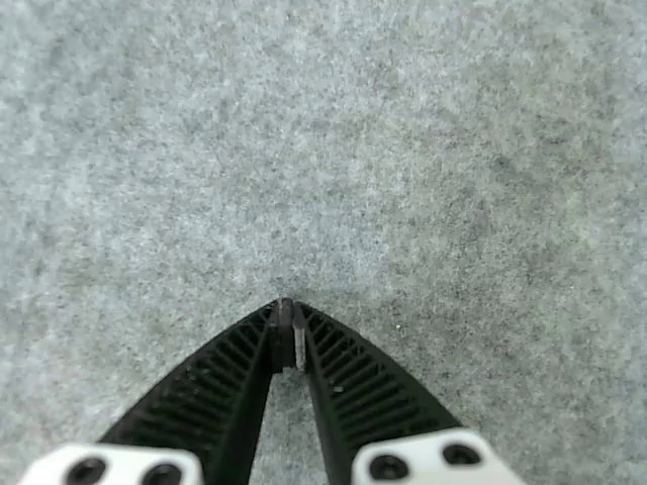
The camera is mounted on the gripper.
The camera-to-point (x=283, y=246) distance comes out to 13.5 cm.
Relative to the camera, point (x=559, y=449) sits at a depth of 13.5 cm.
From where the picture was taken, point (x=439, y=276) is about 13.6 cm away.
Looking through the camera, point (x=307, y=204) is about 13.6 cm away.
